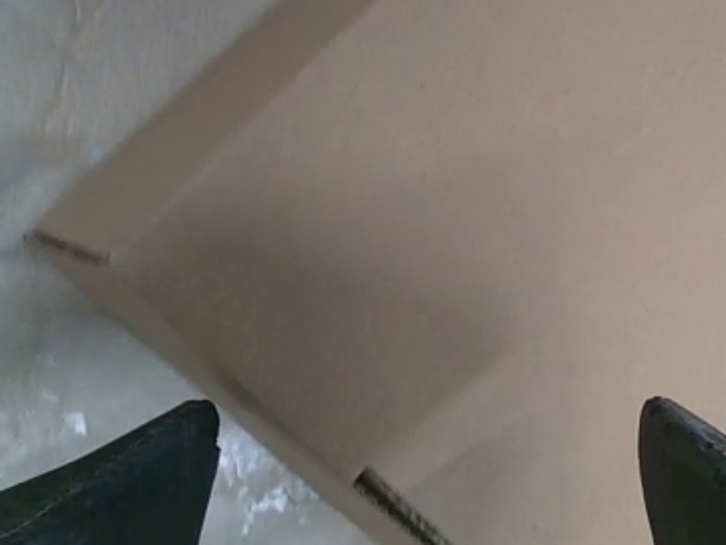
Input: The point at [61, 240] is how far from the camera? Answer in cm.
Output: 15.2cm.
Input: Depth of the point at [453, 177] from the viewer? Answer in cm.
Output: 15.0cm.
Input: Tell me how far into the scene the point at [708, 258] sits, measured from the camera. Answer in cm.
Output: 19.9cm.
Input: Report the point-to-point distance between the point at [145, 33] and the point at [708, 258]. Answer in cm.
Output: 14.9cm.
Input: How far from the point at [17, 467] is the point at [453, 177]? Answer in cm.
Output: 11.2cm.
